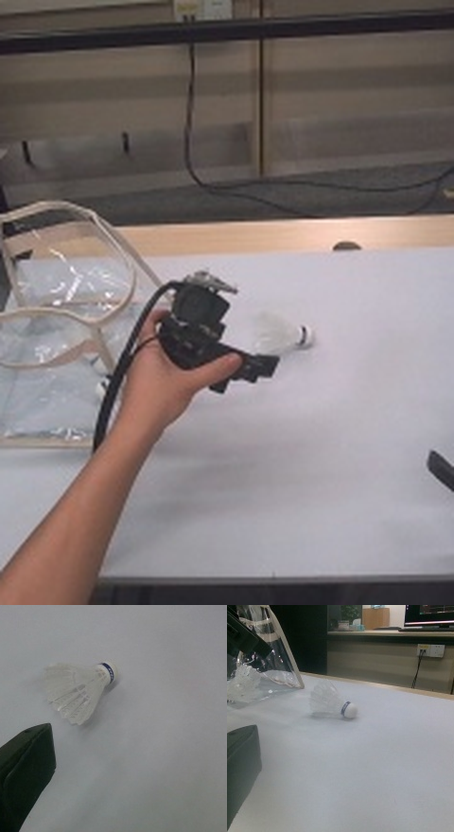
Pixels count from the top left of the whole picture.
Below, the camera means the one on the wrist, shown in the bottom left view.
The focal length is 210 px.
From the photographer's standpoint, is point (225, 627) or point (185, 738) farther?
point (225, 627)

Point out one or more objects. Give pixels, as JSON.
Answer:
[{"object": "shuttlecock", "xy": [80, 690]}]

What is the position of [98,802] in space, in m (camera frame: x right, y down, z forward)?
(-0.013, 0.077, 0.189)

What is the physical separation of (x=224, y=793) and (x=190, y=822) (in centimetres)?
5.1

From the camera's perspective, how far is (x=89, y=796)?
19.0 centimetres

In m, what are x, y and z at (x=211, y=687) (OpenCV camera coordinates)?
(0.134, -0.042, 0.272)

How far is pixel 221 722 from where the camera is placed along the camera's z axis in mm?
250

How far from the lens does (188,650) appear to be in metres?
0.30

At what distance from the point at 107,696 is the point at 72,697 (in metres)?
0.04

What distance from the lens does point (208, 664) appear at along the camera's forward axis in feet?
0.96

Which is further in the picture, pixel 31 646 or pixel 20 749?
pixel 31 646

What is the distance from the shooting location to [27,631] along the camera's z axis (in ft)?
0.87

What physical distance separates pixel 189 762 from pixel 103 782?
96mm

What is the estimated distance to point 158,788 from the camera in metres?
0.20

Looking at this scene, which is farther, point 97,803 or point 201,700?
point 201,700

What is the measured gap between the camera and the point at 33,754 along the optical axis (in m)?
0.08

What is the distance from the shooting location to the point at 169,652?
11.38 inches

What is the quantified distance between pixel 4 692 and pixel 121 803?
0.17 metres
